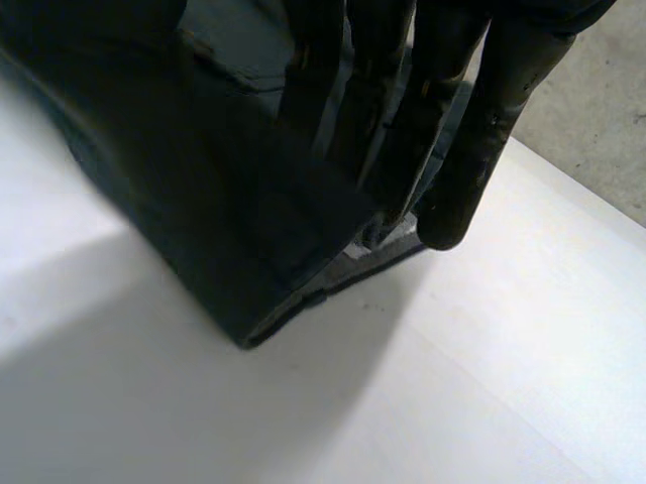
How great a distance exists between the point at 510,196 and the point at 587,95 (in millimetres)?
209

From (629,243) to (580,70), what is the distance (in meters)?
0.241

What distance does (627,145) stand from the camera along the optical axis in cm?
53.4

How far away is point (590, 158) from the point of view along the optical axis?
56.0 cm

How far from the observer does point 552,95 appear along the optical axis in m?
0.557

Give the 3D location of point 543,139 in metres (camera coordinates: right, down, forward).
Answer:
(0.330, -0.146, 0.582)

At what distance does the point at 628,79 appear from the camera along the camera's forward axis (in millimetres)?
510

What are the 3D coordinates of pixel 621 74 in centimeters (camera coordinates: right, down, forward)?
(39.2, -21.4, 51.2)

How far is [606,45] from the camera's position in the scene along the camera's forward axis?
0.510 metres

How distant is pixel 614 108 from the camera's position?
527 millimetres

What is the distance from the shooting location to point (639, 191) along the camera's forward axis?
545mm

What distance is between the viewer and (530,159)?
55.4cm

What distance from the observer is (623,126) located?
1.739 ft

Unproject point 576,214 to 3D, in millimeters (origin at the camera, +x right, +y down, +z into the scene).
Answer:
(332, -32, 509)
